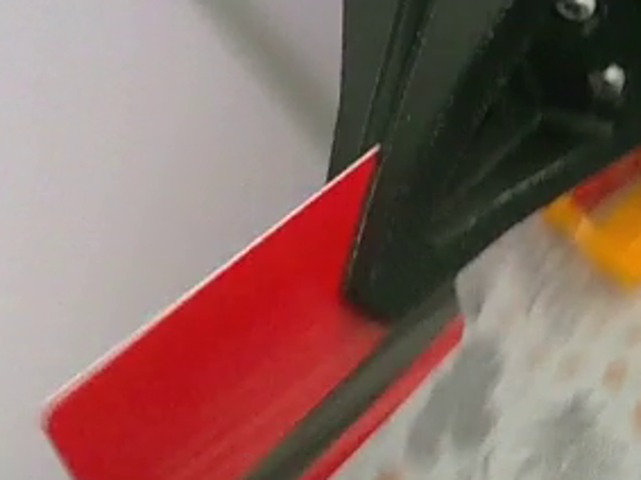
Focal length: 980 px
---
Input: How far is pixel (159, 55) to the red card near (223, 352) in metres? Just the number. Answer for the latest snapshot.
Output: 0.801
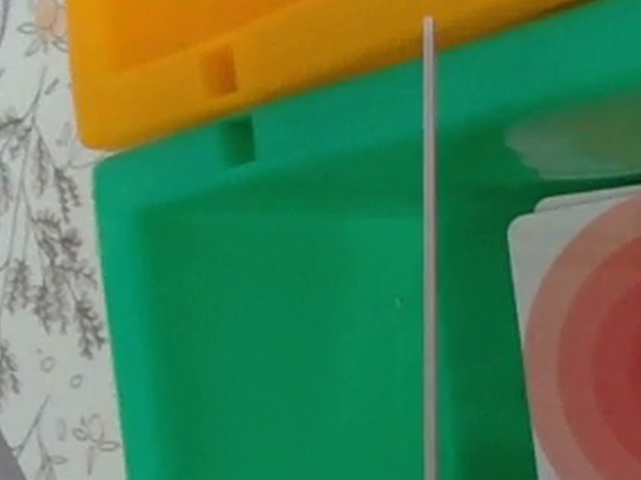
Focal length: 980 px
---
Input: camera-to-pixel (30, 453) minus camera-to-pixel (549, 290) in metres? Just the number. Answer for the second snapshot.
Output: 0.174
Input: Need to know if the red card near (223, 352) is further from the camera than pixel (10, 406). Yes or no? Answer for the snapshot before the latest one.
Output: No.
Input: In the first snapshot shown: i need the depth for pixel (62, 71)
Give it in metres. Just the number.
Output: 0.829
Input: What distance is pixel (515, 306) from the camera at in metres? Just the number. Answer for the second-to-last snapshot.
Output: 0.854
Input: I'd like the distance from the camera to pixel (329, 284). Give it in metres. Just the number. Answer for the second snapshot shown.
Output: 0.168
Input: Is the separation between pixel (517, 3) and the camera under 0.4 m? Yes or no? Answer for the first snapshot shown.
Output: Yes.
